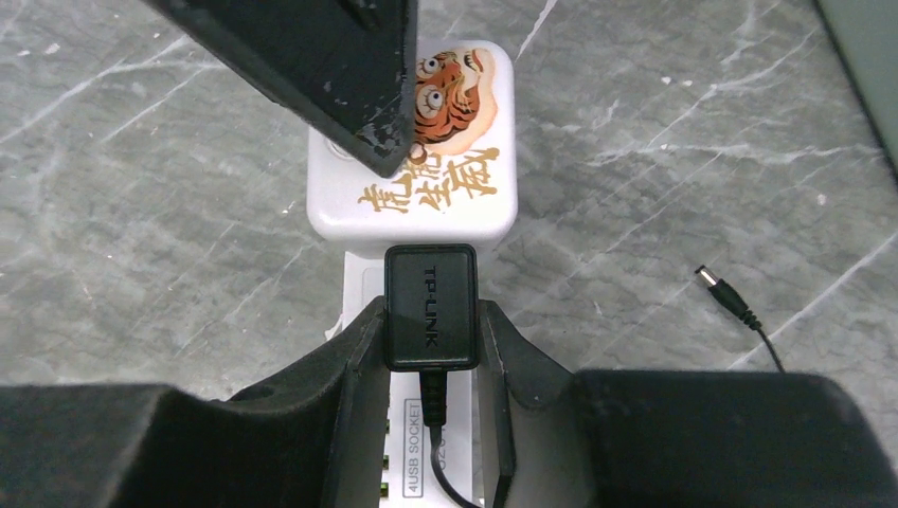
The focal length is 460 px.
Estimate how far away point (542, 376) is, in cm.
8.3
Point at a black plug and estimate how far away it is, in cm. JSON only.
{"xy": [428, 300], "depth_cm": 12.6}
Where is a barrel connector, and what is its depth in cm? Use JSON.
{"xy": [720, 291], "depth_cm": 20.4}
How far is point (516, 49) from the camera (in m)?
0.228
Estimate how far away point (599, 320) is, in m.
0.205
